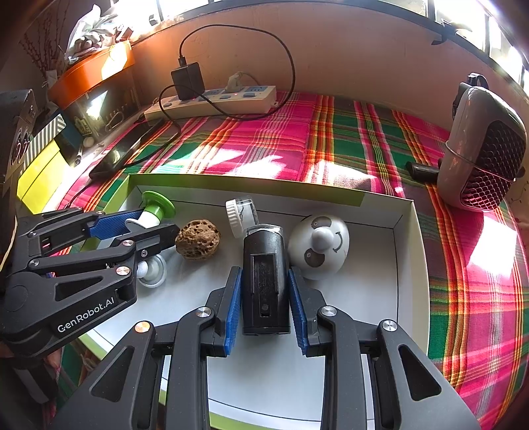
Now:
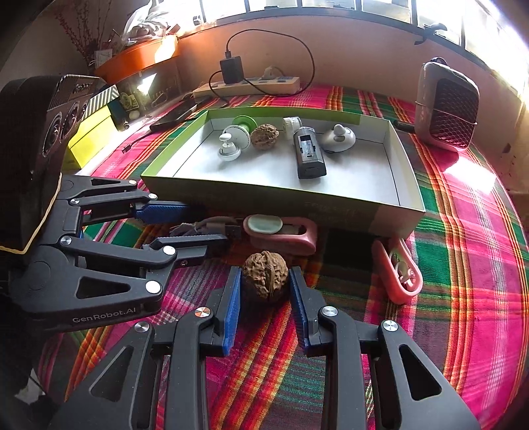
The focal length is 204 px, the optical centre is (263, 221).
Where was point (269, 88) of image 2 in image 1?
[232, 107]
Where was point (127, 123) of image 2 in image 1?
[80, 155]
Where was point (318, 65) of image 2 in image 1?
[301, 68]
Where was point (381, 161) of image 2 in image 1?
[385, 275]
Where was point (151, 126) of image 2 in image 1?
[92, 172]
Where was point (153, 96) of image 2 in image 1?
[107, 118]
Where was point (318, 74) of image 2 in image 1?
[300, 81]
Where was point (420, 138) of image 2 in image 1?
[443, 198]
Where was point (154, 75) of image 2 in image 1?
[104, 93]
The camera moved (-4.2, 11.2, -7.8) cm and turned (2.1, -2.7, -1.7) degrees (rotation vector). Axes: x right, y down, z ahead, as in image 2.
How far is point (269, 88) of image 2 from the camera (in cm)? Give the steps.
Same point in image 1: (232, 107)
Lens distortion: too large to triangulate
Depth: about 36.2 cm
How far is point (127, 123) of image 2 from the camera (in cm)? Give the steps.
Same point in image 1: (80, 155)
Lens distortion: too large to triangulate
Depth: about 41.9 cm
